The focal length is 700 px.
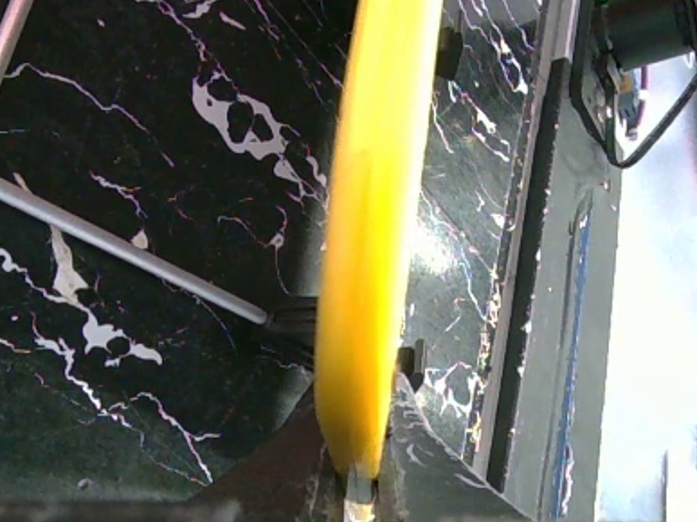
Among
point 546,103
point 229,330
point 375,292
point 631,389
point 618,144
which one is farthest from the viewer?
point 618,144

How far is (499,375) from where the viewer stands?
374mm

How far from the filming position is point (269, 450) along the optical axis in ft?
0.343

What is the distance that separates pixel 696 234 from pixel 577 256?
1.256ft

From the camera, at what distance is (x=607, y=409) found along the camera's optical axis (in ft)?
1.587

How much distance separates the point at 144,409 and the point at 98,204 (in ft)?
0.196

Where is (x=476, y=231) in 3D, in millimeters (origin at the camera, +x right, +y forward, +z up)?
(68, 373, 16)

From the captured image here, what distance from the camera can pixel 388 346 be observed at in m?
0.090

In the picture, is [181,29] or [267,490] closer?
[267,490]

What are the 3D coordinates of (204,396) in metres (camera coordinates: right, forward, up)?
(-0.045, 0.219, -0.043)

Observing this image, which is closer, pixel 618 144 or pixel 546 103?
pixel 546 103

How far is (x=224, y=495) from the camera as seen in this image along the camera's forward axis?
0.087 metres

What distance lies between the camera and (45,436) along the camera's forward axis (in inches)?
7.00

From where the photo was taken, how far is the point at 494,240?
0.390 metres

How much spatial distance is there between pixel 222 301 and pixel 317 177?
0.072 meters

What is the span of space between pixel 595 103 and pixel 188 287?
15.85 inches

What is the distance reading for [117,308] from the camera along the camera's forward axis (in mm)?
199

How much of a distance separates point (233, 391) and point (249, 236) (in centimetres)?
5.3

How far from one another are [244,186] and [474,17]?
0.225 meters

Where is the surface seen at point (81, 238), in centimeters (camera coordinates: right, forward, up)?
(-7.3, 19.4, 0.6)

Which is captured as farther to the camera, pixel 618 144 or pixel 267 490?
pixel 618 144

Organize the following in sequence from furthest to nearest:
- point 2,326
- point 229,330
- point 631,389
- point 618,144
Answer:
point 618,144 > point 631,389 > point 229,330 > point 2,326

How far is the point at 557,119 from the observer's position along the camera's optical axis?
0.469 meters
